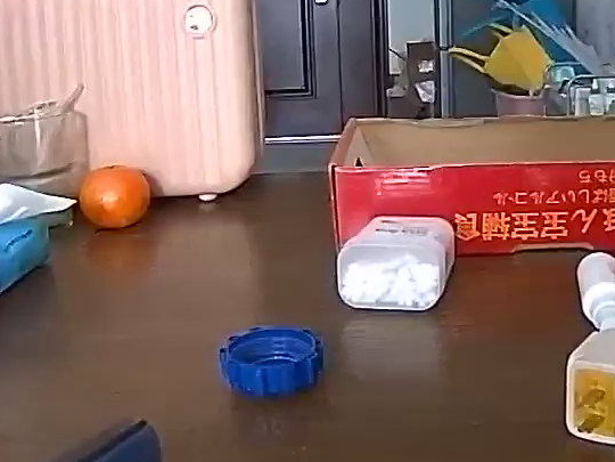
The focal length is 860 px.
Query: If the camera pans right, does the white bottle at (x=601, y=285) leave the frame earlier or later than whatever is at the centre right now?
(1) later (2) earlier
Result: 1
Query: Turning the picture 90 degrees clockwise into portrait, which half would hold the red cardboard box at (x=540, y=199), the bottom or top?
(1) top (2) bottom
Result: 2
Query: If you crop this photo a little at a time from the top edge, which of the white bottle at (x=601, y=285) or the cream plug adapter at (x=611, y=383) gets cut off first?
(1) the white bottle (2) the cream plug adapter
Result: 1
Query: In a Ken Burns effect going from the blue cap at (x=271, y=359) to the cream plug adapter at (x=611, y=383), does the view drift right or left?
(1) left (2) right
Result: 2
